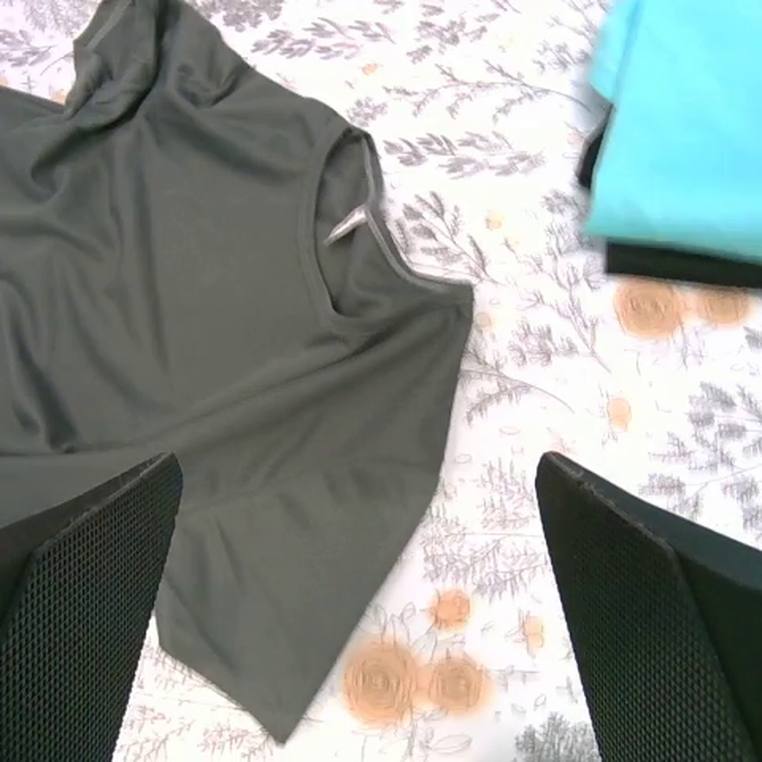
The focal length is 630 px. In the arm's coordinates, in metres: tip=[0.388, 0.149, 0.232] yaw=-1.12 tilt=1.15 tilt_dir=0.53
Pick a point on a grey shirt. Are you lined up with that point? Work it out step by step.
Grey shirt: pixel (140, 302)
Where the gripper would land, going straight down: (430, 521)
Gap right in the image ≈ -0.191 m
Gap up in the image ≈ 0.147 m
Image right, in the arm's axes = (cos(yaw), sin(yaw)) = (cos(-1.12), sin(-1.12)) = (0.436, -0.900)
Image up, in the arm's axes = (-sin(yaw), cos(yaw)) = (0.900, 0.436)
Move = gap right · image right + gap up · image up = -0.191 · (0.436, -0.900) + 0.147 · (0.900, 0.436) = (0.049, 0.236) m
Goal = tip + move = (0.388, 0.149) + (0.049, 0.236) = (0.437, 0.385) m
Distance to move = √(0.049² + 0.236²) = 0.241 m
Lined up (within 0.02 m)? 0.241 ≥ 0.02, so no
